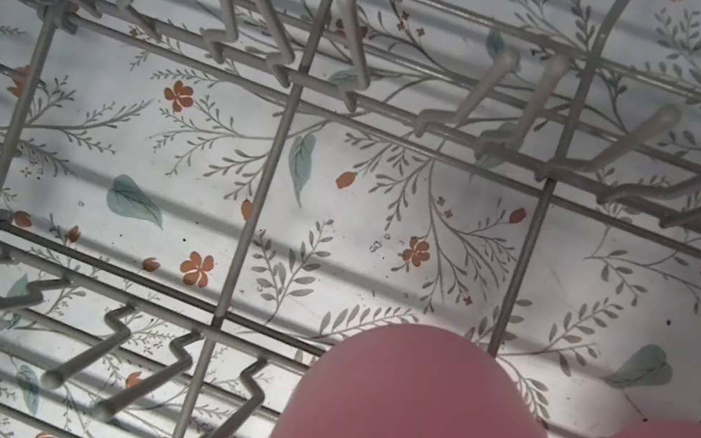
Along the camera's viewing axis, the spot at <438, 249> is 23 cm out.
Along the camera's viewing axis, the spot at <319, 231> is 24 cm out.
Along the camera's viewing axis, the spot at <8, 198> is 27 cm out.
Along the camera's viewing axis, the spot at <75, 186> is 26 cm out.
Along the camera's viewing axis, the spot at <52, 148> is 27 cm out.
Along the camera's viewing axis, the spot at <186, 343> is 23 cm out.
